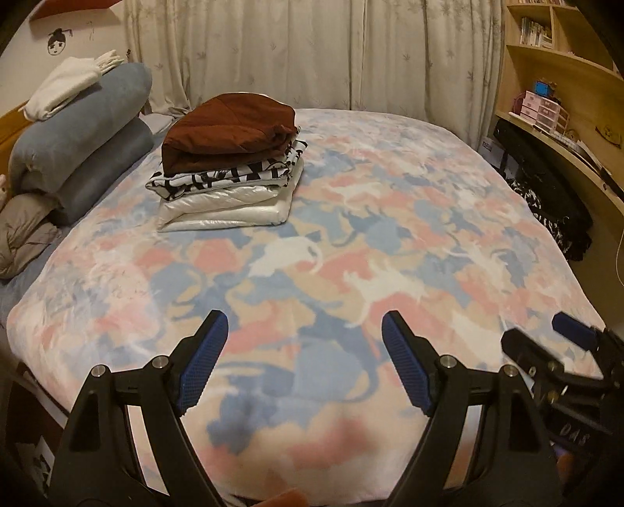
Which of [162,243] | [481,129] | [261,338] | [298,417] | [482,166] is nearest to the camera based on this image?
[298,417]

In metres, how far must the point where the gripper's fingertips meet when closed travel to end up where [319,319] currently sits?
0.276

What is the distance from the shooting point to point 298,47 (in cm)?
105.0

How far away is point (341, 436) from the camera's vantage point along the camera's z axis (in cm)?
25.0

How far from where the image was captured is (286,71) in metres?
1.166

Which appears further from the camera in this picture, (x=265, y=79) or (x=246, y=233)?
(x=265, y=79)

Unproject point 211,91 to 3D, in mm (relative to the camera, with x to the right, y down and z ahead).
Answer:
(-617, -1005, 1229)

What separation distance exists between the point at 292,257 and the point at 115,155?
86.0 centimetres

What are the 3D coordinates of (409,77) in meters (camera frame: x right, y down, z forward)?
(0.656, -1.087, 1.158)

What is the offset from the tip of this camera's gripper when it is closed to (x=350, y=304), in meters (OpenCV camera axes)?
(0.077, 0.065, 0.288)

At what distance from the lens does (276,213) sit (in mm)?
532

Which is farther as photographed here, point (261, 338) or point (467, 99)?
point (467, 99)

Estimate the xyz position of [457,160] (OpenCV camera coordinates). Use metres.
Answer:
(0.715, -0.413, 0.932)

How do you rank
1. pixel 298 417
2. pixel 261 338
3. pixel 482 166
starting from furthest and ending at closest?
pixel 482 166 > pixel 261 338 > pixel 298 417

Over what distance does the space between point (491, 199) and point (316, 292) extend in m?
0.791

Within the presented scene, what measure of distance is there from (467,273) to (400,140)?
0.830 m

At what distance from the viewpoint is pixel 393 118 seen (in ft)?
4.417

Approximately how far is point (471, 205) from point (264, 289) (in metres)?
0.714

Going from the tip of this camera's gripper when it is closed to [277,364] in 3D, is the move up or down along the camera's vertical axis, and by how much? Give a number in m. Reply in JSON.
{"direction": "down", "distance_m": 0.141}

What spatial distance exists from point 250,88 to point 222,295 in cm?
136.7

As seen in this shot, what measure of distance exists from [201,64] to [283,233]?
1.387 metres

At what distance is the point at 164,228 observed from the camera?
0.530 m

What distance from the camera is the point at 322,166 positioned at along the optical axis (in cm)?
79.5

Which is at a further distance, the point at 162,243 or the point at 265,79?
the point at 265,79

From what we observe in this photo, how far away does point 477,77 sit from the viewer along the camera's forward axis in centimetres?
93.4

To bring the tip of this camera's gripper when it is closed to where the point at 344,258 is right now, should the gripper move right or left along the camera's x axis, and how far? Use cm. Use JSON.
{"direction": "right", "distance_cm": 7.7}

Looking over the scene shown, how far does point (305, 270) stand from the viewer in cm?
47.6
